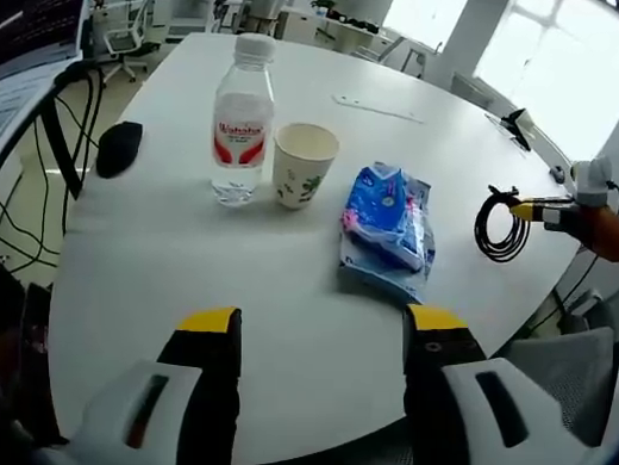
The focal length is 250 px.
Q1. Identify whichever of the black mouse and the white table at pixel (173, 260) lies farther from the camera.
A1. black mouse

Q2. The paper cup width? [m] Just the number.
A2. 0.057

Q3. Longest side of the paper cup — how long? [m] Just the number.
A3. 0.095

